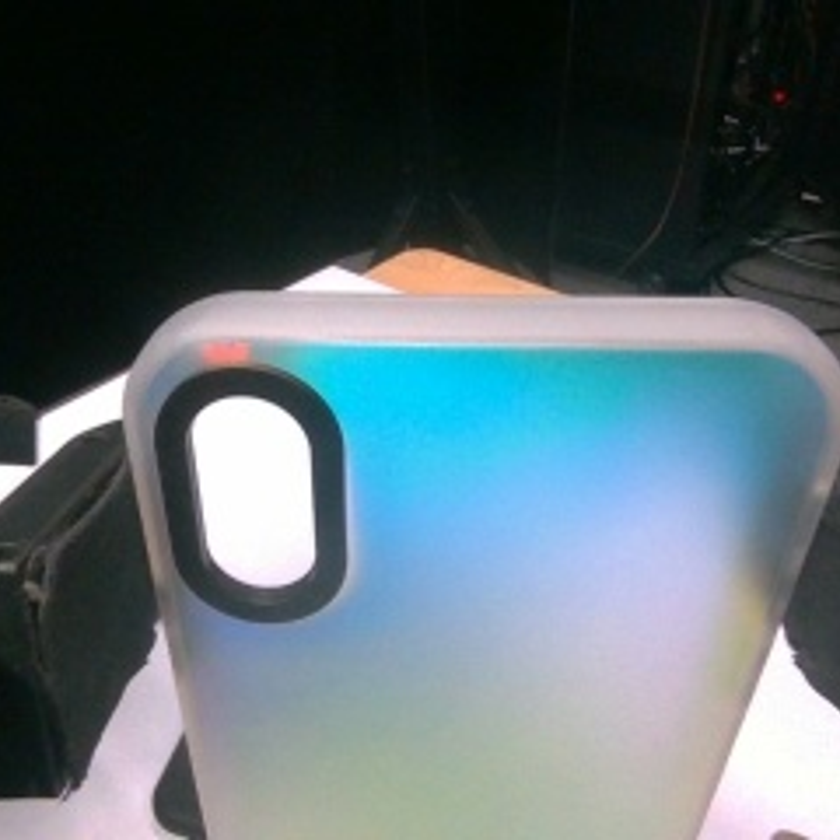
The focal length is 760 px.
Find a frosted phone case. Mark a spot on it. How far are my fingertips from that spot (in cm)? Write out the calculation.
Where the fingertips would meet: at (443, 476), depth ≈ 11.2 cm
Frosted phone case: at (484, 579), depth ≈ 7.7 cm
Ahead = object depth - fingertip depth = 7.7 - 11.2 = -3.5 cm
Right of the fingertips ≈ 0.1 cm
Down from the fingertips ≈ 0.8 cm
Distance = √(ahead² + right² + down²) = √((-3.5)² + 0.1² + 0.8²) = 3.6 cm
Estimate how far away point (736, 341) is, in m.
0.07
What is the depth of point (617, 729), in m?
0.09
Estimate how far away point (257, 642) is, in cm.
8.1
